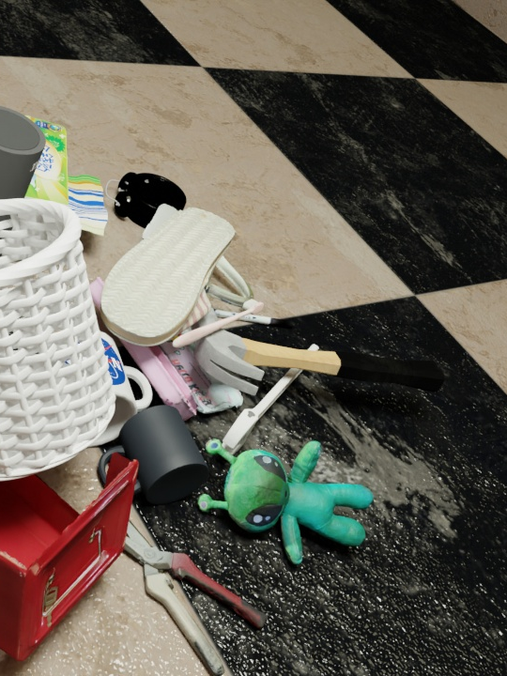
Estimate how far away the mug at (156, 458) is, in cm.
90.0
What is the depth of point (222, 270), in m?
1.124
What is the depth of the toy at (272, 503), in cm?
92.4
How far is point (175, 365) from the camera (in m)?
1.006
